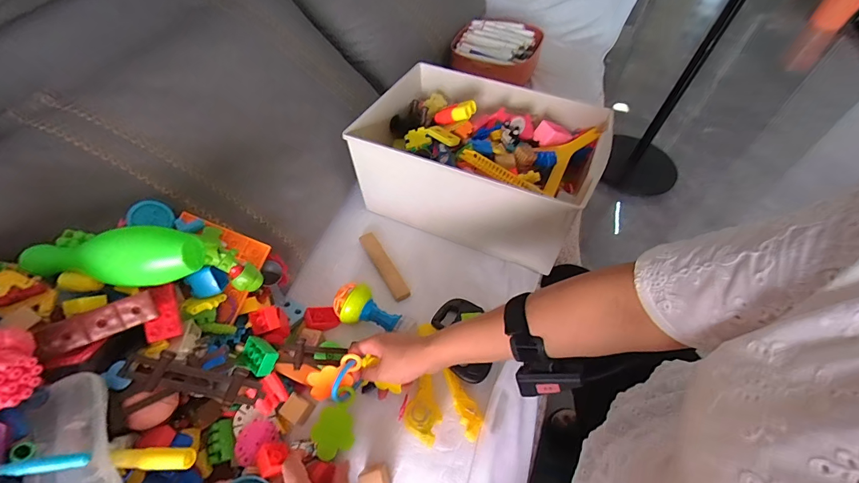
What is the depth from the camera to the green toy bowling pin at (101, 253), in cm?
43.0
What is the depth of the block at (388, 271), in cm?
68.5
